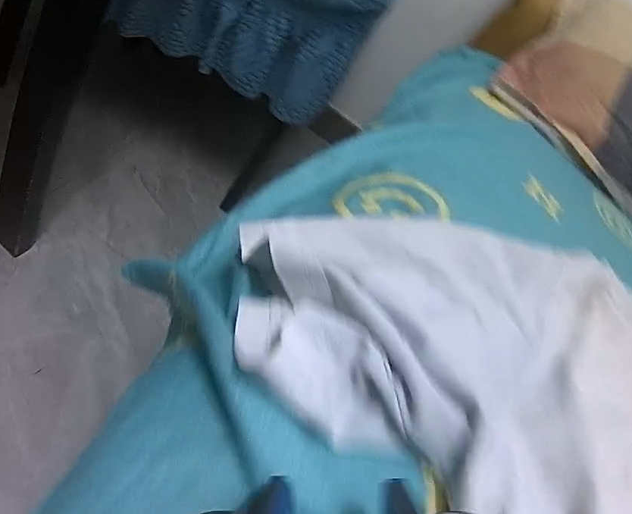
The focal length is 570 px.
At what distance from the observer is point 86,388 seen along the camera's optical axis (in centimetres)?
58.4

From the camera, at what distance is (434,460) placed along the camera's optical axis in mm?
212

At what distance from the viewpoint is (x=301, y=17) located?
0.686m

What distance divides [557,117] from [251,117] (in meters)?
0.618

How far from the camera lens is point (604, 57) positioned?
69.3 centimetres

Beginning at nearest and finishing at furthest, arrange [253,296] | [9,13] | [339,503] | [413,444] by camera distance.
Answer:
[339,503] → [413,444] → [253,296] → [9,13]

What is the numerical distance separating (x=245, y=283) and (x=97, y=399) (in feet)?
1.363

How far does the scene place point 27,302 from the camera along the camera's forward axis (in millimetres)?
609

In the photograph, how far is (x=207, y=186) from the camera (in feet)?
2.982

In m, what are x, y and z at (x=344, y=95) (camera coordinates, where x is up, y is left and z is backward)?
(0.340, -0.056, -1.148)

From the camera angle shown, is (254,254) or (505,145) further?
(505,145)

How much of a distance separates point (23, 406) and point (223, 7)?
0.538 meters

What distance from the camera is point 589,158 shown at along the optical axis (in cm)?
65.4

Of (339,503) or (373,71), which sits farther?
(373,71)

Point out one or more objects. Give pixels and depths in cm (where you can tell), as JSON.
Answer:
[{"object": "dark table leg", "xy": [58, 55], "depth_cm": 48.4}, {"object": "shirt", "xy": [522, 375]}]

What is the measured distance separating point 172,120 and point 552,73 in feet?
2.083

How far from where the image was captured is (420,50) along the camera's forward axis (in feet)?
3.406

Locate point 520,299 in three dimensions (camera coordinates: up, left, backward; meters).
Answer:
(-0.022, -0.114, -0.301)
